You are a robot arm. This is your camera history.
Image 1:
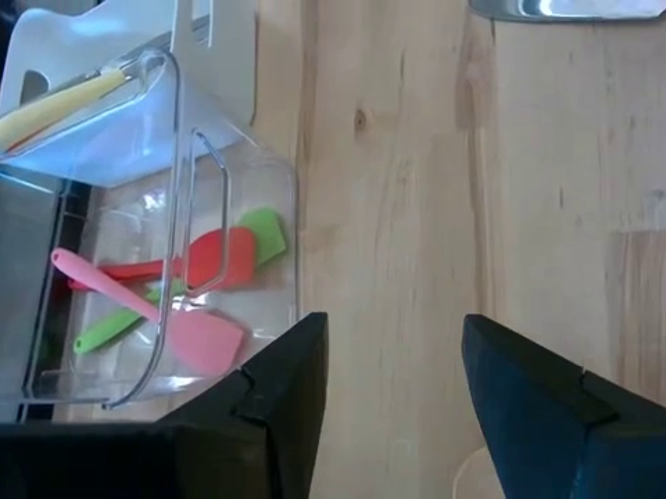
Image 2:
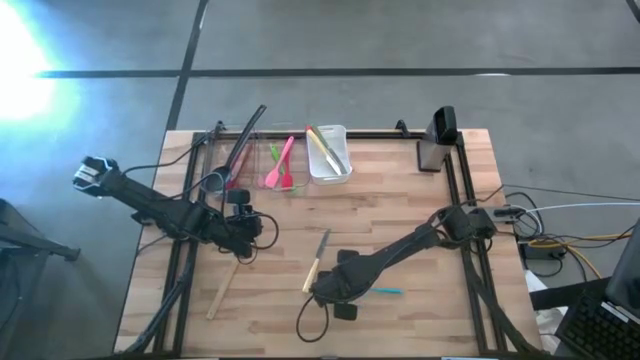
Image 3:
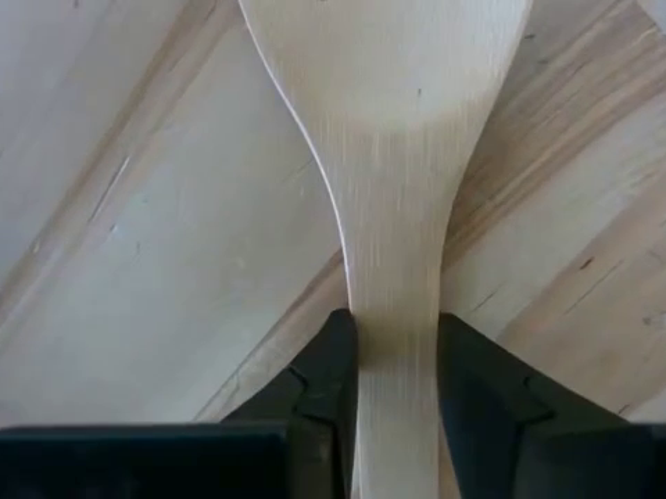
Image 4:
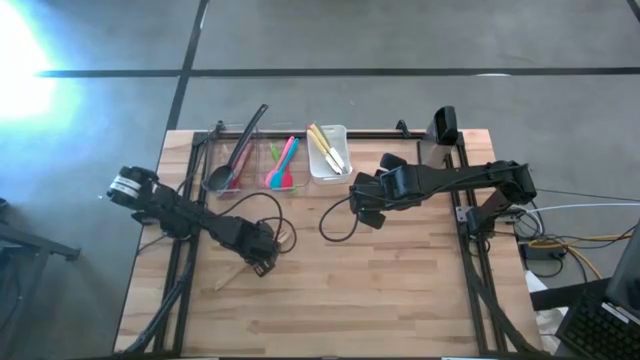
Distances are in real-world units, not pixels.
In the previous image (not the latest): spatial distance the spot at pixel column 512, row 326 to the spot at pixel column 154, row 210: 7 cm
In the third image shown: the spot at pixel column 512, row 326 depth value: 8 cm
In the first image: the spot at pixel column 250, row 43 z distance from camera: 34 cm
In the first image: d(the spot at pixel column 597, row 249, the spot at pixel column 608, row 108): 7 cm
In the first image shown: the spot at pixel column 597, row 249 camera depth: 20 cm
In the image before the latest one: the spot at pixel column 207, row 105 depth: 8 cm
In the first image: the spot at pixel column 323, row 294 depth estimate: 27 cm
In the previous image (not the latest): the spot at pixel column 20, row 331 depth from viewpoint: 9 cm
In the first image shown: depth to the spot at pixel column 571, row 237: 20 cm
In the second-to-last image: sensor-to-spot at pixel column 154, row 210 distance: 8 cm
